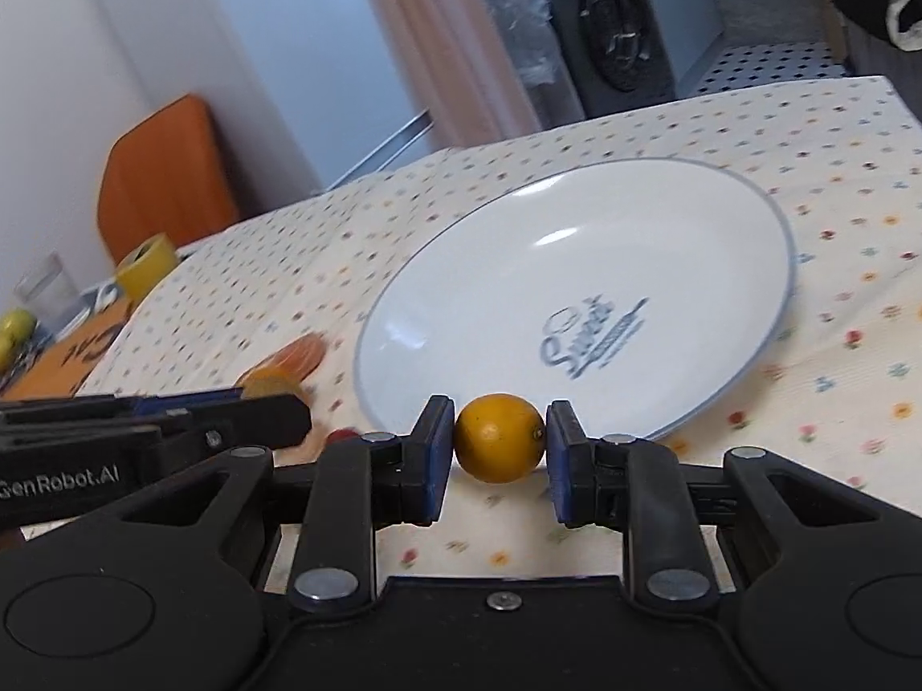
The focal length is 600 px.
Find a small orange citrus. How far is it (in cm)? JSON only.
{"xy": [499, 437], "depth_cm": 12.7}
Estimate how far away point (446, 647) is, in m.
0.048
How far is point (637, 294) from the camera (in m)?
0.289
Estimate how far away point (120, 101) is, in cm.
121.8
